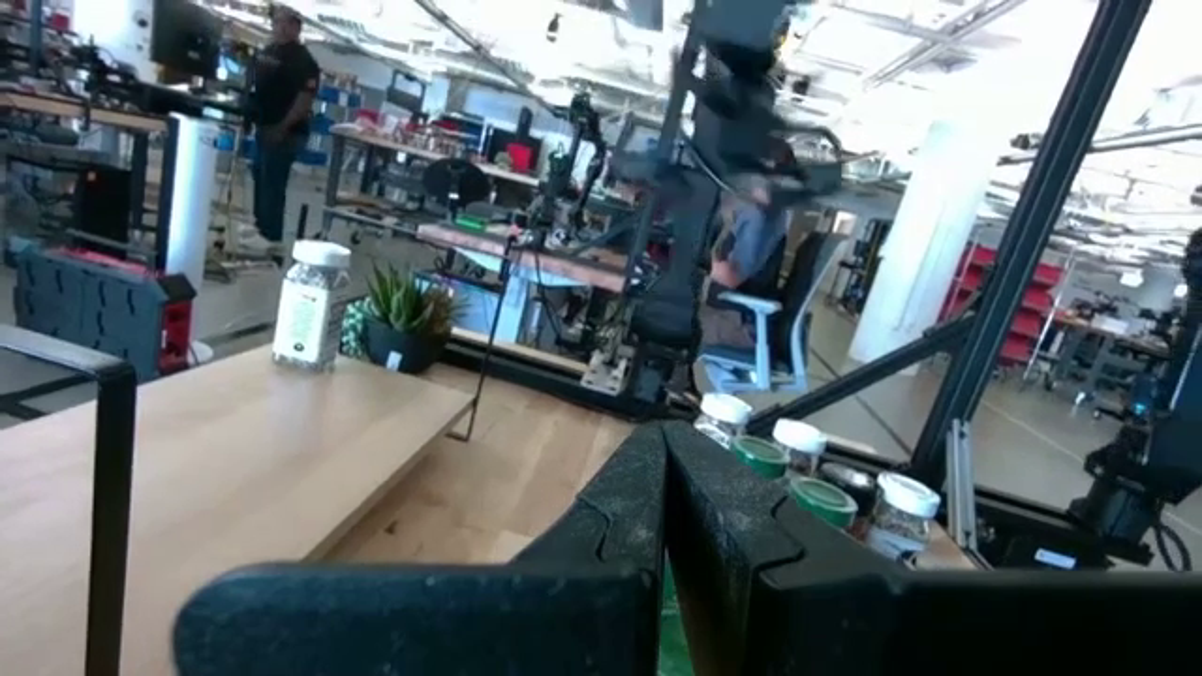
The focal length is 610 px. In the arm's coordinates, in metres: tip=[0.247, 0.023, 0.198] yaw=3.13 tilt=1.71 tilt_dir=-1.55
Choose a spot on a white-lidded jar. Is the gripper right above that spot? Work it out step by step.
White-lidded jar: at (799, 438)
Where the gripper would land: below the picture
Error right in the picture: about 0.174 m
Error up in the picture: about 0.362 m
Picture right, in the arm's axes = (cos(yaw), sin(yaw)) = (cos(3.13), sin(3.13)) = (-1.000, 0.012)
Picture up, in the arm's axes = (-sin(yaw), cos(yaw)) = (-0.012, -1.000)
Move = error right * picture right + error up * picture up = 0.174 * (-1.000, 0.012) + 0.362 * (-0.012, -1.000) = (-0.178, -0.360) m
Goal = tip + move = (0.247, 0.023) + (-0.178, -0.360) = (0.069, -0.337) m
Distance to move = sqrt((-0.178)^2 + (-0.360)^2) = 0.402 m
Lined up (within 0.02 m)? 0.402 >= 0.02, so no
